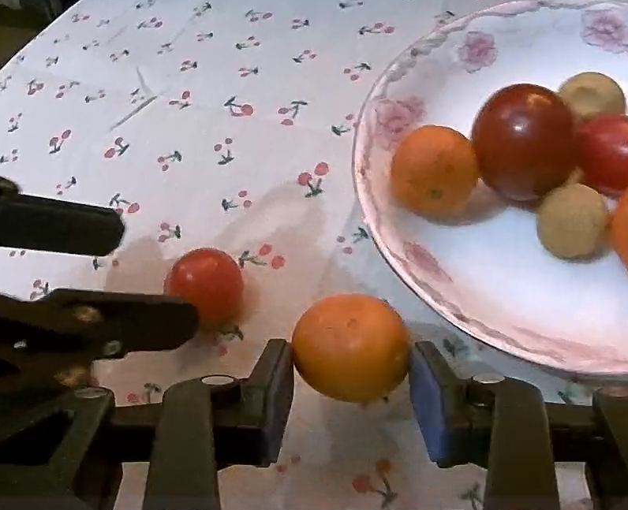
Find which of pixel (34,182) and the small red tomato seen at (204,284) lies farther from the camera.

pixel (34,182)

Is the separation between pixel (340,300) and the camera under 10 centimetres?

no

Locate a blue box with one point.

blue box not found

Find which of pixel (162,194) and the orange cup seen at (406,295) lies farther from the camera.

not visible

